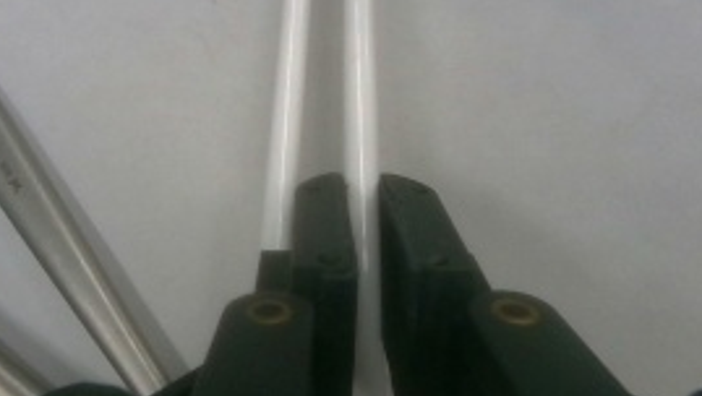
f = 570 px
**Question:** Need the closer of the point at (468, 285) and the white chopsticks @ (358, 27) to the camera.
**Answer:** point at (468, 285)

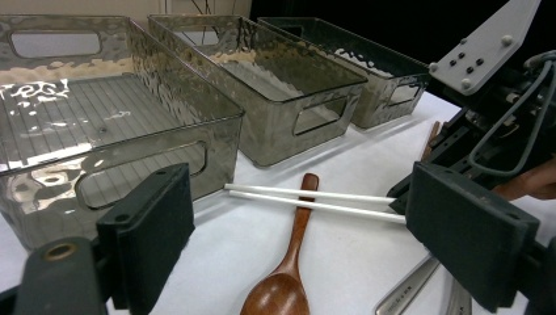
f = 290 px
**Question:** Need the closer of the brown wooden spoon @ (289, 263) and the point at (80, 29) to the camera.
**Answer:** brown wooden spoon @ (289, 263)

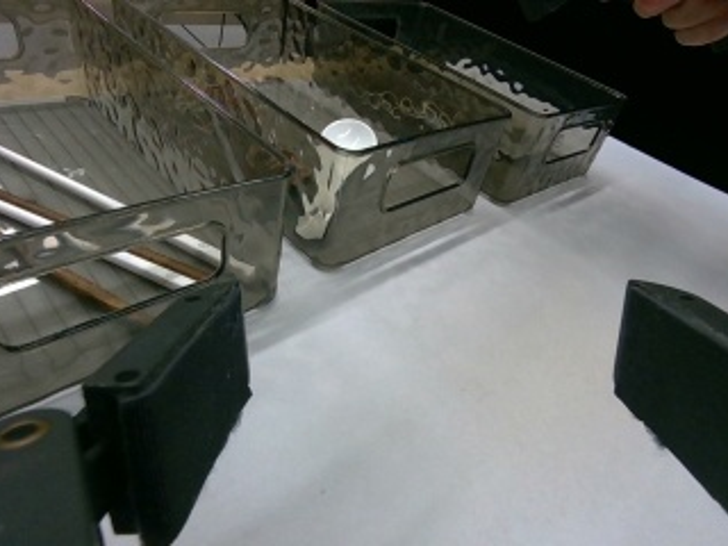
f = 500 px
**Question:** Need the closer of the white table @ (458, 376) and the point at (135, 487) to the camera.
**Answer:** point at (135, 487)

